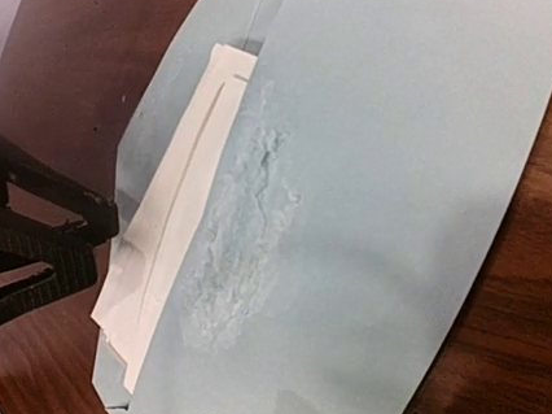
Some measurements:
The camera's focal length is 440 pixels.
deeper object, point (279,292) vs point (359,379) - point (279,292)
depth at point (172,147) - 18.4 cm
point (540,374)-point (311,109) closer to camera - point (540,374)
